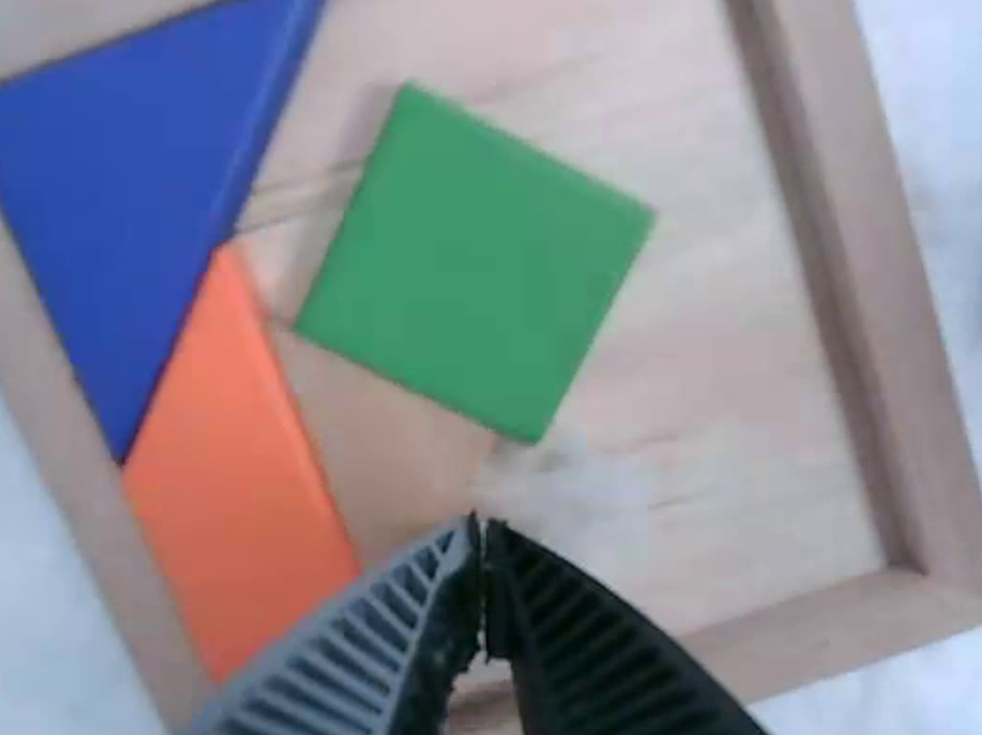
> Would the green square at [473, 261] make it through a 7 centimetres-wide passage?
yes
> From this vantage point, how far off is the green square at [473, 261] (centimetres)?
11.7 centimetres
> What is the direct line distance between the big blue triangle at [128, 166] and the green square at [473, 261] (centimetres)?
4.7 centimetres
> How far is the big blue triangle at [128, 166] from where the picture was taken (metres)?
0.114 metres
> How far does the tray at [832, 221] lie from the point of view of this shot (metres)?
0.116 metres
